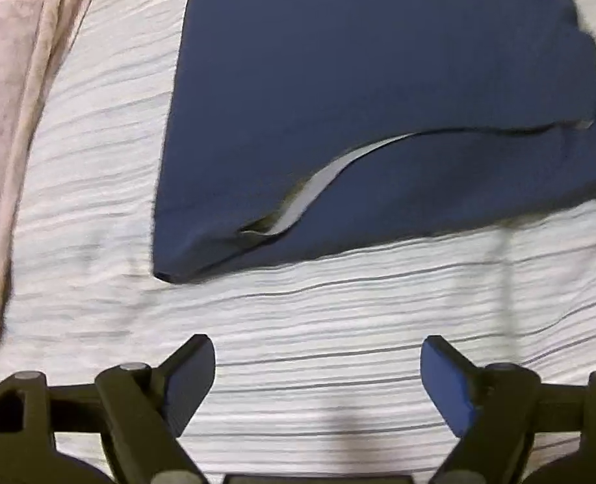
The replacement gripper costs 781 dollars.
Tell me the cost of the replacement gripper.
The replacement gripper costs 781 dollars.

Tell me how far into the scene the point at (290, 63) sits, measured from the camera. (Unit: cm)
34.4 cm

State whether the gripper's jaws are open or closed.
Open

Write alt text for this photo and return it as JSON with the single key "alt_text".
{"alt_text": "Navy blue fabric lying on a white striped cloth, with two gripper fingers at the bottom of the view"}

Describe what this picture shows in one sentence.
A gripper with two dark fingers is held above a striped white cloth on which a piece of navy blue fabric with a gap along its edge is lying.

Need the closer of the point at (10, 97) and the point at (366, 72) to the camera.
The point at (366, 72)

